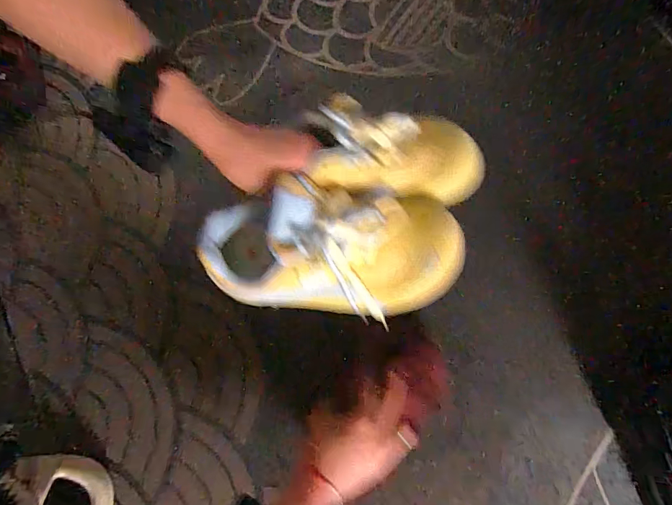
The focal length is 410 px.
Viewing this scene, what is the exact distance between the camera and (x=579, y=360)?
1.646 feet

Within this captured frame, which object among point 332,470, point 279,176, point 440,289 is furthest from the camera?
point 332,470

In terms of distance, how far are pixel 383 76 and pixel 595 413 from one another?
54.4cm

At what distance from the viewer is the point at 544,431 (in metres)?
0.49

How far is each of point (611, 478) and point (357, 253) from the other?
16.64 inches

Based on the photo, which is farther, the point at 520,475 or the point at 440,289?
the point at 520,475

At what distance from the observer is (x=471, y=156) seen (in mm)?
384

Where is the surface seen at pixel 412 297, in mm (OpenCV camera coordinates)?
(69, 41, 369)

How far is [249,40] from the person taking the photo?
640 mm

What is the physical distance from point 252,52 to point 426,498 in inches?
26.33

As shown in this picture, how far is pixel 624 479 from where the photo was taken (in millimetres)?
474

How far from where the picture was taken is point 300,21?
647 millimetres

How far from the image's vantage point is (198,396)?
0.53 m

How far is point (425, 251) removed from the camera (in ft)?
1.17

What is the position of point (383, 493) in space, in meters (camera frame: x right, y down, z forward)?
(0.056, 0.285, 0.483)

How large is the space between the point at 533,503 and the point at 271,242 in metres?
0.44

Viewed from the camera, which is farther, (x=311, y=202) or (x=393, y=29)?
(x=393, y=29)

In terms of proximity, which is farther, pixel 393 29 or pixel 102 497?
pixel 393 29

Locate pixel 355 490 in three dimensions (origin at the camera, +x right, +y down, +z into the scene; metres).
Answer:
(0.020, 0.253, 0.433)

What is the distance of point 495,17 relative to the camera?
0.62 m

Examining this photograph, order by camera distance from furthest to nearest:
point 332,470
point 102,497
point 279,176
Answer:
point 102,497, point 332,470, point 279,176

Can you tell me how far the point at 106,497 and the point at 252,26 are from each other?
0.66m
